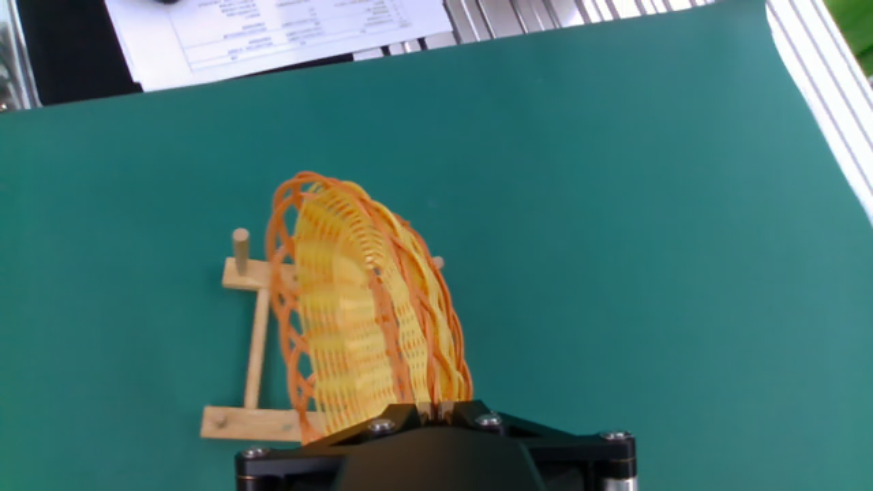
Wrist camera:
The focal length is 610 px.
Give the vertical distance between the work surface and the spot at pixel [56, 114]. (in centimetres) 0.0
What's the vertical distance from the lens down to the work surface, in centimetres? 49.8
